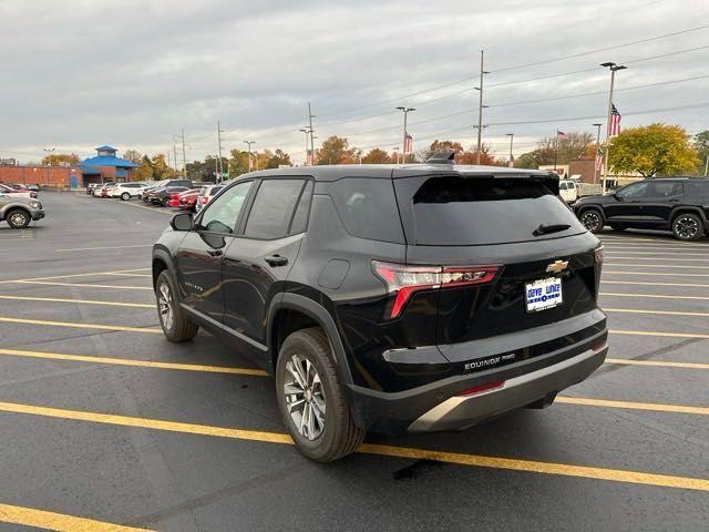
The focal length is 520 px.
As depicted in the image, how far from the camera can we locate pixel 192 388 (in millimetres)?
4297

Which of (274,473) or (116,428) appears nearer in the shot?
(274,473)

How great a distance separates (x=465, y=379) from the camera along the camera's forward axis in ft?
8.45

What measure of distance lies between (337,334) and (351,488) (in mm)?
878

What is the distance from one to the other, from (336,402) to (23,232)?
64.1 feet

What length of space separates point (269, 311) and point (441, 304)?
126 cm

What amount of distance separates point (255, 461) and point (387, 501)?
87 cm

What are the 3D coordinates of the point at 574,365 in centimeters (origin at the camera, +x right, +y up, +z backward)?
(127, -57, -303)

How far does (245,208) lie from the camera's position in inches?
159

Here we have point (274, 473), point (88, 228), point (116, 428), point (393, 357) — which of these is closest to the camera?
point (393, 357)

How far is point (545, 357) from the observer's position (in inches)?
114

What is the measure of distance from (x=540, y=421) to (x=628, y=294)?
5.11 meters

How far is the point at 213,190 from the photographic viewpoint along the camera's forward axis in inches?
972

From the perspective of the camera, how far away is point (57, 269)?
10.4 metres

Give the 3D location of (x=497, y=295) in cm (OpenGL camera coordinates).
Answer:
(74, -15, -270)

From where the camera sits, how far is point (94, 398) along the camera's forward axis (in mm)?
4113

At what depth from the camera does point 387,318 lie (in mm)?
2576

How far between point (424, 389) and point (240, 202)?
231 centimetres

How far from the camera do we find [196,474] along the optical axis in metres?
3.04

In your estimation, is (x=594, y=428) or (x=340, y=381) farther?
(x=594, y=428)

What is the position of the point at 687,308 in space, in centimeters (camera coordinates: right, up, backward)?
(443, -57, -698)

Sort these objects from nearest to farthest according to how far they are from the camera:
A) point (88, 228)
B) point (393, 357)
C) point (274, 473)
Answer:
point (393, 357)
point (274, 473)
point (88, 228)

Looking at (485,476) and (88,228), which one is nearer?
(485,476)
